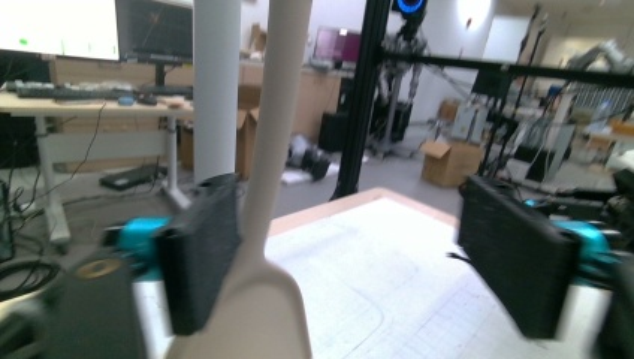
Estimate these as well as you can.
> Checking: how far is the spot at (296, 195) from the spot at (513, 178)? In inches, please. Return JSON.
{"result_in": 93.5}
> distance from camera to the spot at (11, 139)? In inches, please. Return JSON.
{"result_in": 79.8}
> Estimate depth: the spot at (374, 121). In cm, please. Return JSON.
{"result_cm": 392.8}
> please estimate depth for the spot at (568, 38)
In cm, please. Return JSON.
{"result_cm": 425.5}
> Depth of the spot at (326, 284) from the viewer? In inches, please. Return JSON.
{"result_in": 17.4}
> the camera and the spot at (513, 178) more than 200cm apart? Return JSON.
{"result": true}
